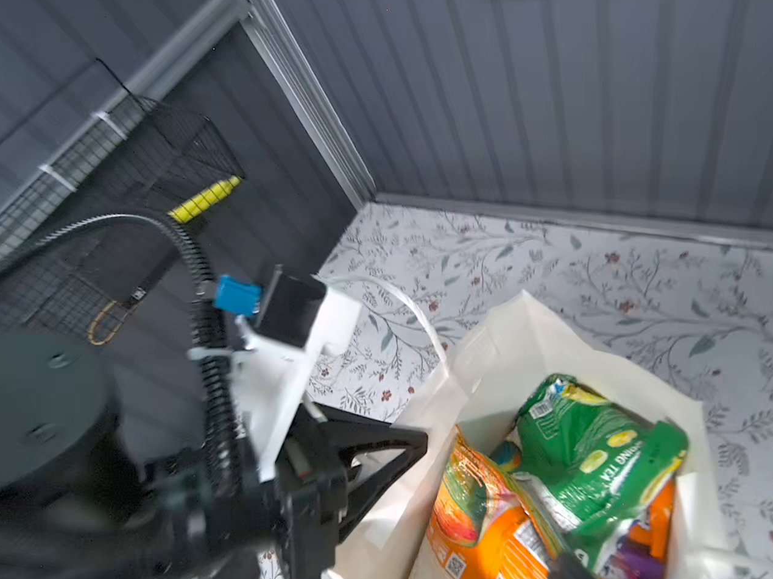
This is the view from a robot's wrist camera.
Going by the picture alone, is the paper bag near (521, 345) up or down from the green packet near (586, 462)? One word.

Up.

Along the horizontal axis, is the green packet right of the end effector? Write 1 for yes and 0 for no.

1

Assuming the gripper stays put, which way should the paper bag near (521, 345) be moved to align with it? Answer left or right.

Left.

